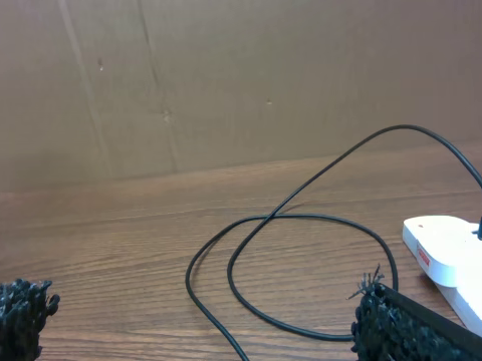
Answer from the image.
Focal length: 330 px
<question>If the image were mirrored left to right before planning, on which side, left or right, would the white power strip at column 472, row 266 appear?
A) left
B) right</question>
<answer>A) left</answer>
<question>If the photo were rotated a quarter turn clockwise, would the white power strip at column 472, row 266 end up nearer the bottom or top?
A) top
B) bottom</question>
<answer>B) bottom</answer>
